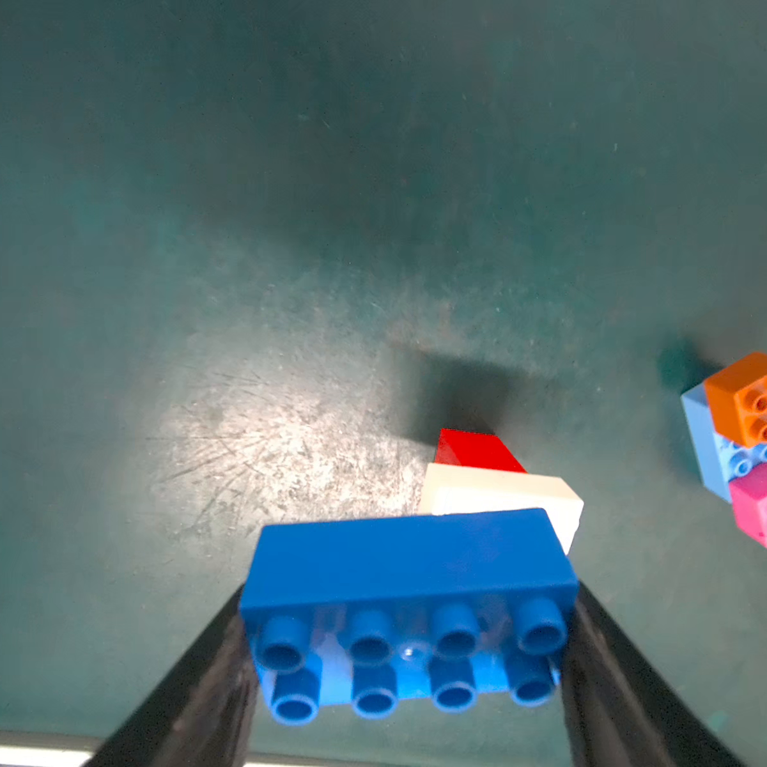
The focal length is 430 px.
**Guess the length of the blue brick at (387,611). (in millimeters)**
about 61 millimeters

